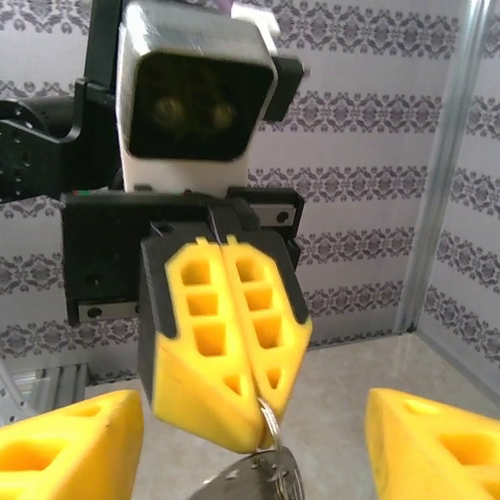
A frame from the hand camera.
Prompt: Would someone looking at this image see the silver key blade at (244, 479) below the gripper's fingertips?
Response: yes

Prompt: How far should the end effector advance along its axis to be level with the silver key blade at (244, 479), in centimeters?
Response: 0.6 centimeters

